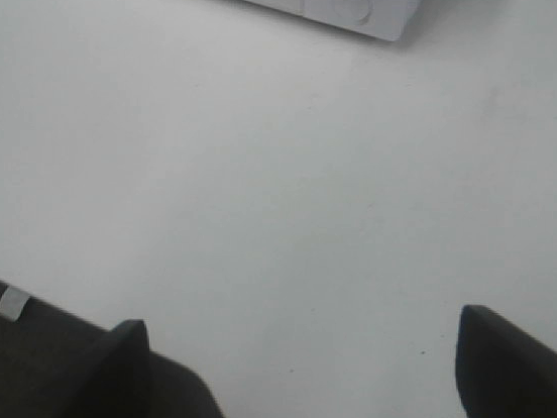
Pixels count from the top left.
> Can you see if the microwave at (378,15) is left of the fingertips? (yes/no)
No.
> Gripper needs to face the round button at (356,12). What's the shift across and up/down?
61 millimeters right, 80 millimeters up.
